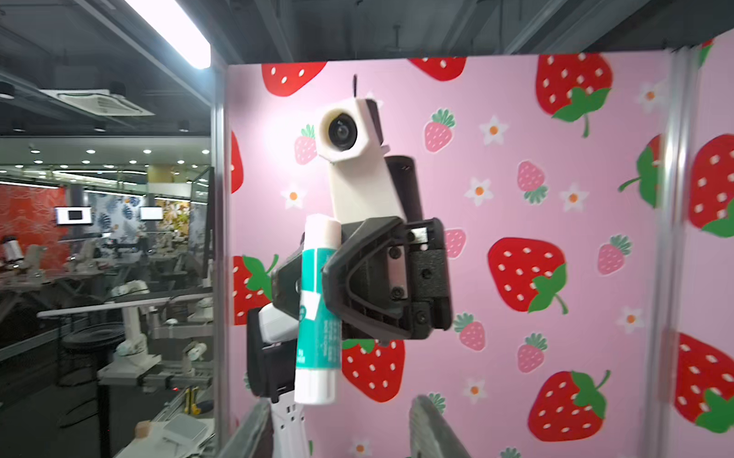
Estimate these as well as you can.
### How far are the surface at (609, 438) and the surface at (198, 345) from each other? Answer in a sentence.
My estimate is 47.8in.

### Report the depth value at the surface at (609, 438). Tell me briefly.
29.6in.

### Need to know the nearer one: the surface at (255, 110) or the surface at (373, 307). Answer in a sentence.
The nearer one is the surface at (373, 307).

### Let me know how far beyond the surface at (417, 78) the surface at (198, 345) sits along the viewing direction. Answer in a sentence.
It's 13.5in farther away.

